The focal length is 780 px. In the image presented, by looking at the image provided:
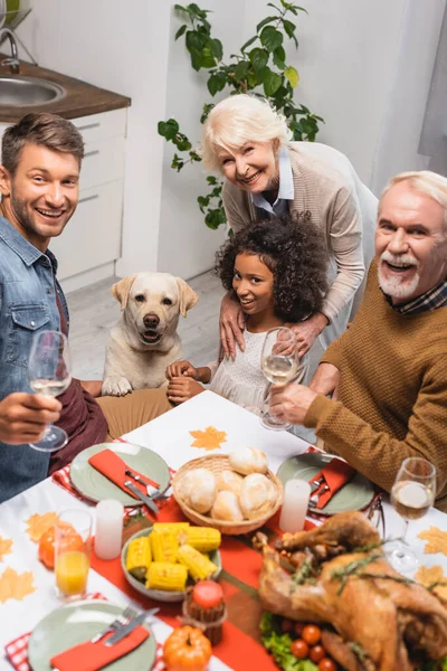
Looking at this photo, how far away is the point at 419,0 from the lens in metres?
3.62

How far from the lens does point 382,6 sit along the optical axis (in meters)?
3.78

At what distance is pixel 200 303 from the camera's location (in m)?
4.45

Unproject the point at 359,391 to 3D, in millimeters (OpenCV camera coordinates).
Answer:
(346, 144, 1992)

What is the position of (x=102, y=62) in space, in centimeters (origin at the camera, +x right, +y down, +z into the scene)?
(-63, -142, 406)

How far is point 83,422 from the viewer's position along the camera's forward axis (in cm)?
221

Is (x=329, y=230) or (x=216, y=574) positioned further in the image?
(x=329, y=230)

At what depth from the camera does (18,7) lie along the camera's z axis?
408 cm

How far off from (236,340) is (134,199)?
197cm

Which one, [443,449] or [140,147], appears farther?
[140,147]

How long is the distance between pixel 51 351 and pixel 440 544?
2.94 feet

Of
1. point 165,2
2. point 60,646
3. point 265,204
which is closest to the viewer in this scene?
point 60,646

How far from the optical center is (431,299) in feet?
6.02

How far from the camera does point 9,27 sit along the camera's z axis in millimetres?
4164

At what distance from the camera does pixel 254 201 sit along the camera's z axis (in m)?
2.68

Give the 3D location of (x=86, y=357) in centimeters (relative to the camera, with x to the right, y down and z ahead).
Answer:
(-66, 11, 379)

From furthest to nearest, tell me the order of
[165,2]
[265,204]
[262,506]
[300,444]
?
1. [165,2]
2. [265,204]
3. [300,444]
4. [262,506]

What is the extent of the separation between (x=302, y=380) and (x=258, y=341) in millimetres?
238

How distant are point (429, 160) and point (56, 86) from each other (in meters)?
1.96

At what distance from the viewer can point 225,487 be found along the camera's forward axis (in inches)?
63.4

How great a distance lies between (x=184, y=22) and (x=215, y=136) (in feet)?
5.20

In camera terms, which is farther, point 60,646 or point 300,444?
point 300,444

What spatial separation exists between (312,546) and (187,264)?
329 centimetres
